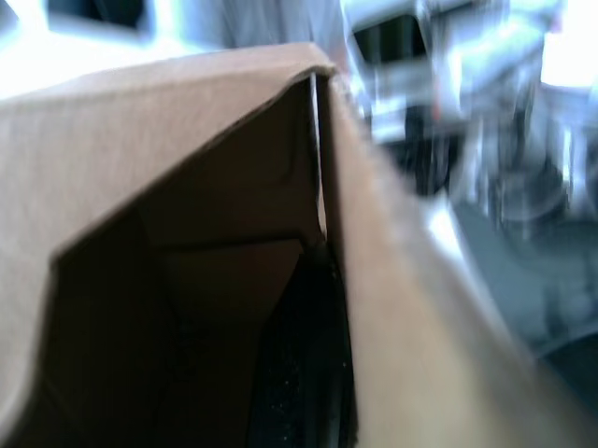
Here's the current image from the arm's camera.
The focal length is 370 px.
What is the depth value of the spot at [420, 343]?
approx. 4.8 cm
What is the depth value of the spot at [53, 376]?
approx. 8.1 cm
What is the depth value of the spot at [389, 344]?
approx. 5.5 cm
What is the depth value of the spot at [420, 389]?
approx. 4.8 cm
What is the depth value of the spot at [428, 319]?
approx. 4.7 cm
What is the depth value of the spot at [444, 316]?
approx. 4.6 cm
